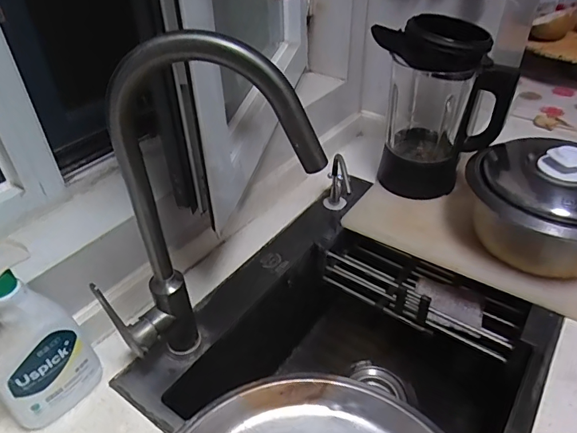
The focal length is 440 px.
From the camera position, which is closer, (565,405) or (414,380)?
(565,405)

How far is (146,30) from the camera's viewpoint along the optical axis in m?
0.419

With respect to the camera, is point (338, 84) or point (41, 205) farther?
point (338, 84)

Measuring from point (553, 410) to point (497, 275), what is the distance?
213mm

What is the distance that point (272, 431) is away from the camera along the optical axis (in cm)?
48.5

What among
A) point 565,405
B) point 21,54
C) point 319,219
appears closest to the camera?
point 565,405

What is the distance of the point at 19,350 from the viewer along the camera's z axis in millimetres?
467

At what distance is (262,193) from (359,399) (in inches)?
16.98

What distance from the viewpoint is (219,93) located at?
46.6cm

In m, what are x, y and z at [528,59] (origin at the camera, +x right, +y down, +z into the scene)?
(0.556, -0.364, 1.028)

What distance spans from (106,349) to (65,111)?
1.160 ft

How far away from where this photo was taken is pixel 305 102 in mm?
1013

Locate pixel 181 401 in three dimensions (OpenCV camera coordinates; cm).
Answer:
(-13.7, 23.6, 56.7)

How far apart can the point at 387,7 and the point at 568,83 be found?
52.0 cm

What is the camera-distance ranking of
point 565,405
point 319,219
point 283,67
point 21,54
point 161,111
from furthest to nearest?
point 283,67 > point 319,219 > point 21,54 > point 565,405 > point 161,111

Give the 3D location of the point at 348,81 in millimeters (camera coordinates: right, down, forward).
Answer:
(134, -300, 988)

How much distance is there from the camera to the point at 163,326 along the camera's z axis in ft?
1.770

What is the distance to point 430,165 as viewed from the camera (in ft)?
2.645

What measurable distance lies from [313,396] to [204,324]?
21.5 cm

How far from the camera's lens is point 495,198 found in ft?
2.142

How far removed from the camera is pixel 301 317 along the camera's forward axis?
800mm

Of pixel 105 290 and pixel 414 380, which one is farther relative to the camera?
pixel 414 380

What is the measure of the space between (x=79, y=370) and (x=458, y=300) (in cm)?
59.0
